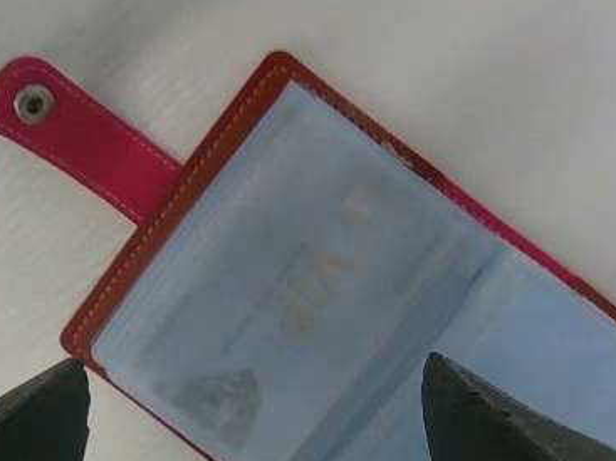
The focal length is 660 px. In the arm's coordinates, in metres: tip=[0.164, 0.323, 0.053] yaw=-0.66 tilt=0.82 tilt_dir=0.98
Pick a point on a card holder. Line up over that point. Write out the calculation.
Card holder: at (271, 312)
Going straight down, the gripper lands at: (266, 351)
Offset right in the image ~ 0.001 m
Offset up in the image ~ 0.011 m
Image right, in the arm's axes = (cos(yaw), sin(yaw)) = (cos(-0.66), sin(-0.66)) = (0.790, -0.613)
Image up, in the arm's axes = (-sin(yaw), cos(yaw)) = (0.613, 0.790)
Move = offset right * image right + offset up * image up = 0.001 * (0.790, -0.613) + 0.011 * (0.613, 0.790) = (0.008, 0.008) m
New position = tip + move = (0.164, 0.323) + (0.008, 0.008) = (0.172, 0.331) m
Distance to move = sqrt(0.008**2 + 0.008**2) = 0.011 m
Already lined up (within 0.02 m)? 0.011 < 0.02, so yes
